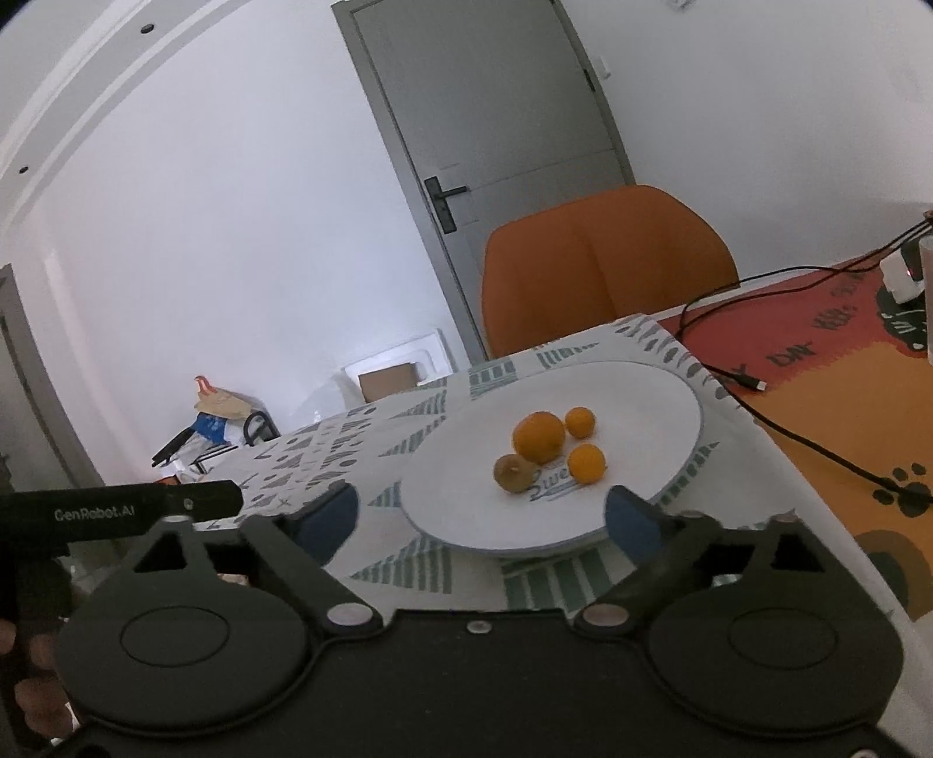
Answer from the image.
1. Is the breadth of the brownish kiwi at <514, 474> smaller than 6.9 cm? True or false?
true
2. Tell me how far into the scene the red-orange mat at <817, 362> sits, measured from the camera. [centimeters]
Somewhere near 29.4 cm.
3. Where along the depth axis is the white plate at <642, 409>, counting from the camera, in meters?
0.295 m.
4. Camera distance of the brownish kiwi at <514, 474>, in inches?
I'd estimate 11.1 in.
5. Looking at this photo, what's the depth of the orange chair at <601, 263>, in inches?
About 30.4 in from the camera.
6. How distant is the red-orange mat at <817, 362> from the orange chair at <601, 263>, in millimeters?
Approximately 526 mm.
